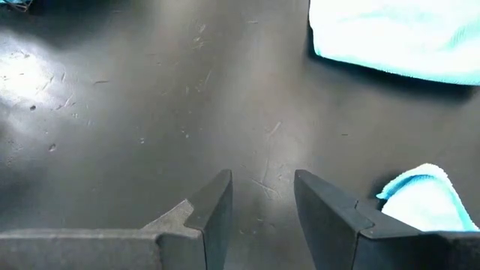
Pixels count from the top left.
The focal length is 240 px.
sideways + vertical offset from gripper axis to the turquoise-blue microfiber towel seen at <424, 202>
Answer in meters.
Right: 0.124 m, down: 0.050 m

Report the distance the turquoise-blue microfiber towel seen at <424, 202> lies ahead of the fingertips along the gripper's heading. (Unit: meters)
0.054 m

